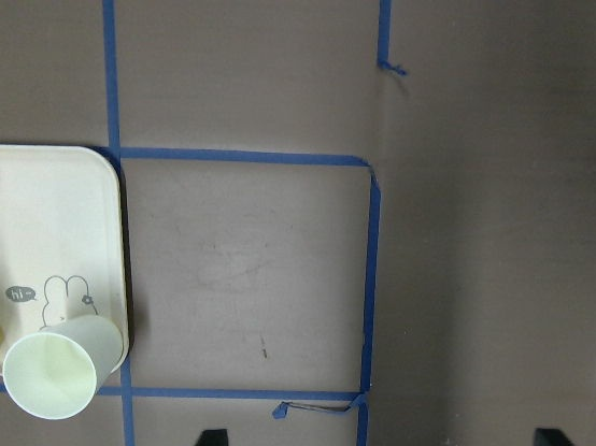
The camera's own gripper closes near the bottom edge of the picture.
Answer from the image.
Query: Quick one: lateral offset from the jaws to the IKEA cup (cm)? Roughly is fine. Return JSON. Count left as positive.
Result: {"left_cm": 27}
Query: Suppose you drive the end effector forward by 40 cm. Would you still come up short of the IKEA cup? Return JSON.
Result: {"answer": false}
